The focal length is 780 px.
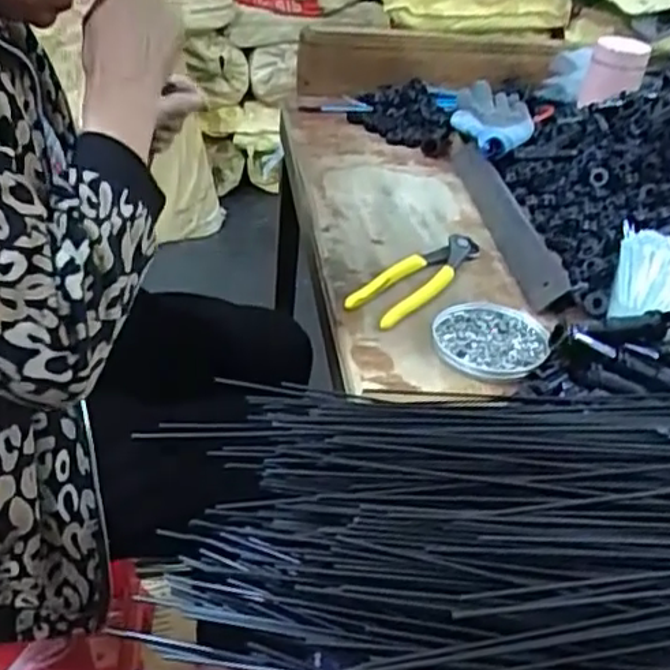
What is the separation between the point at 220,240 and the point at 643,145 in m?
1.45

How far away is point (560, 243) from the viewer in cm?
74.4

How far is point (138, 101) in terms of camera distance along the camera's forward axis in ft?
1.92

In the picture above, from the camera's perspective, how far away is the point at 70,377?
512mm

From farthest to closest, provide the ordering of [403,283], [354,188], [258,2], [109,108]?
[258,2], [354,188], [403,283], [109,108]

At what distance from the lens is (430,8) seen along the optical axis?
73.79 inches

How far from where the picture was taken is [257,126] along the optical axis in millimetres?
2194

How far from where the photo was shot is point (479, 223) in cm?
80.9

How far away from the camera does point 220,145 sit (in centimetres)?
221.4

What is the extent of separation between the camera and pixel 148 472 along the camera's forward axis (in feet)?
2.18

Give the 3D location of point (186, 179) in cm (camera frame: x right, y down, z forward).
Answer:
(-38.8, -40.4, 202.1)

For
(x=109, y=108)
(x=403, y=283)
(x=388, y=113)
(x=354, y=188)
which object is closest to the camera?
(x=109, y=108)

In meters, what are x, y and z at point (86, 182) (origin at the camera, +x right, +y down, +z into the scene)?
(-0.174, -0.107, 0.540)

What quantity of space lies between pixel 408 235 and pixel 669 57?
1.694 ft

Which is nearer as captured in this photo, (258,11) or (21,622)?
(21,622)

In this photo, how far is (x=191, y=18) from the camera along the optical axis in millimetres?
2089

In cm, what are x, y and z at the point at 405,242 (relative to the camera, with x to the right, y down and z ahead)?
(6.7, -8.8, 75.0)

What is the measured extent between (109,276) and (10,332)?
0.08 meters

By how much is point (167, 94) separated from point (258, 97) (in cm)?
136.9

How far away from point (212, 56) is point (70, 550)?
5.884 feet

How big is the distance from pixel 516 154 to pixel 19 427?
1.920ft

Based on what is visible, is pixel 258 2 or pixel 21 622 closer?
pixel 21 622

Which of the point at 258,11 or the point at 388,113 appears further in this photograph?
the point at 258,11
